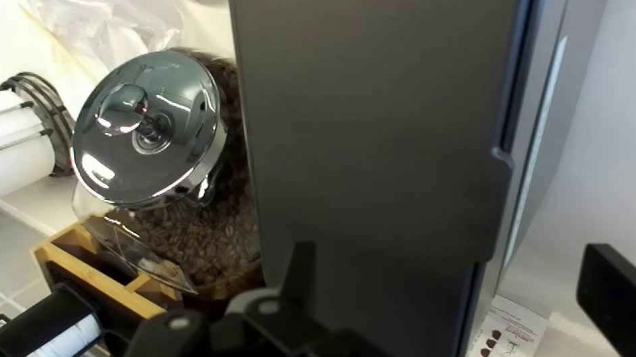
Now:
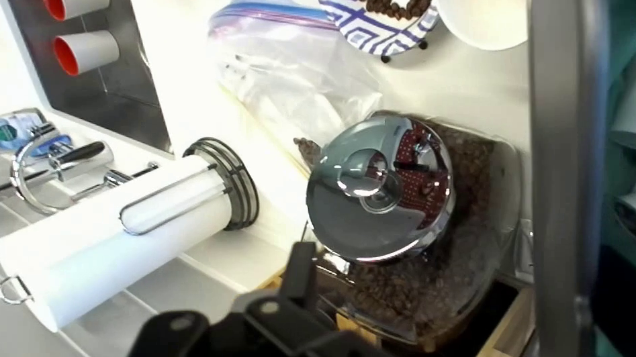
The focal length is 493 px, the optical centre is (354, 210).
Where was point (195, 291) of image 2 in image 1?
[11, 241]
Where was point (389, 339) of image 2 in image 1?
[182, 291]
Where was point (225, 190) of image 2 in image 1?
[44, 132]
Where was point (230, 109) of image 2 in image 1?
[46, 41]
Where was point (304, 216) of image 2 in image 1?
hidden
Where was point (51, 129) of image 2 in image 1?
out of view
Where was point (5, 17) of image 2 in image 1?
out of view
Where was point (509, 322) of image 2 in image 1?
hidden
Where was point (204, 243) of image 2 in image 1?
[26, 189]
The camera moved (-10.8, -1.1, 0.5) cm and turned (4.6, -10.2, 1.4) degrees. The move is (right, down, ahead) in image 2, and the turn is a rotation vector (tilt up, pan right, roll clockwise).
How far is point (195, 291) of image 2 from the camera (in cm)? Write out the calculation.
Same point in image 1: (11, 241)
Lens distortion: small
Corrected for the turn = (11, 241) rotated by (-4.6, 10.2, -1.4) degrees = (127, 283)
Parallax in x = 127 - 195 = -68 px
Pixels from centre = 127 - 354 = -227 px
Depth = (focal length * move right - pixels from centre * move ahead) / parallax = (493 * (-10.8) - (-227) * 0.5) / (-68) = (-5324.4 - (-113.5)) / (-68) = -5210.9 / (-68) = 76.6 cm
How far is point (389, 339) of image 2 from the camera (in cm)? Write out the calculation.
Same point in image 1: (182, 291)
Lens distortion: small
Corrected for the turn = (182, 291) rotated by (-4.6, 10.2, -1.4) degrees = (276, 331)
Parallax in x = 276 - 389 = -113 px
Pixels from centre = 276 - 354 = -78 px
Depth = (focal length * move right - pixels from centre * move ahead) / parallax = (493 * (-10.8) - (-78) * 0.5) / (-113) = (-5324.4 - (-39)) / (-113) = -5285.4 / (-113) = 46.8 cm
